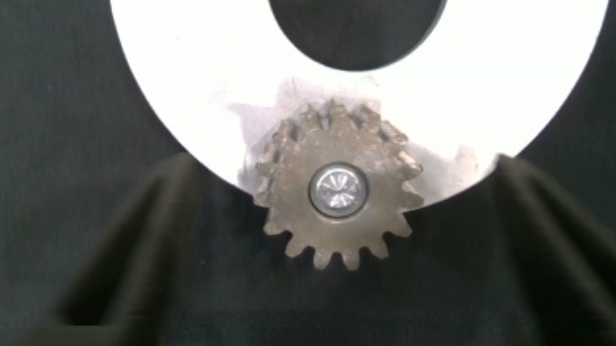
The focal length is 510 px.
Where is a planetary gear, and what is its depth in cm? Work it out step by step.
Pixel: (336, 202)
Edges: (335, 254), (342, 103)
Apparent span = sqrt((342 - 335)^2 + (254 - 103)^2) = 151 px
True span ≈ 3.6 cm
Depth = focal length * true span / apparent span = 510 * 3.6 / 151 = 12.2 cm
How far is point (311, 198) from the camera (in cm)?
12.1
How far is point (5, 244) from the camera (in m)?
0.17
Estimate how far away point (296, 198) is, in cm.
12.1
